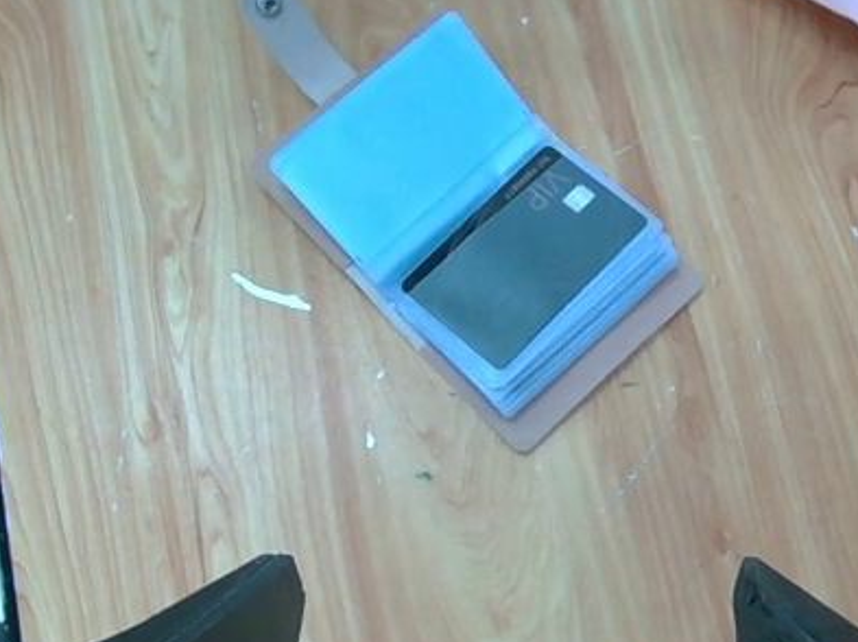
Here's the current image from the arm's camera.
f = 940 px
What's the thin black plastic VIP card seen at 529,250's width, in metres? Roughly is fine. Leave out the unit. 0.05
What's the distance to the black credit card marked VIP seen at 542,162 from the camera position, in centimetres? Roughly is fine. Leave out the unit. 37
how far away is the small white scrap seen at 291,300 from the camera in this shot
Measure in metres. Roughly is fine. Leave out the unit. 0.37
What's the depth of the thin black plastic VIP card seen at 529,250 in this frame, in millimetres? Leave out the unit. 361
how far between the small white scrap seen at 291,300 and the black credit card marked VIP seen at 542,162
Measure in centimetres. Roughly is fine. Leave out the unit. 11
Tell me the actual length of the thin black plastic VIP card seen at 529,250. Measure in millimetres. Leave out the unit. 83
